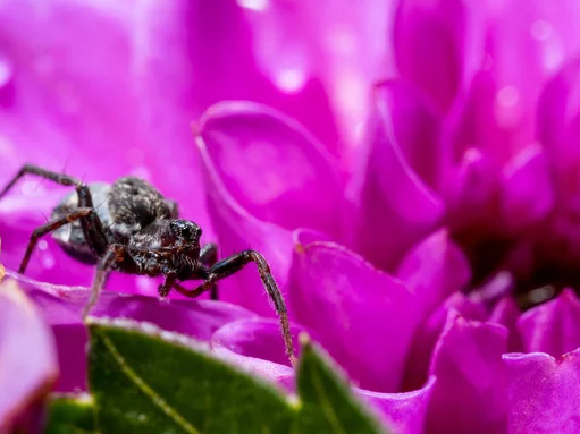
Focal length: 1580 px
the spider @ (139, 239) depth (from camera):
6.3 centimetres
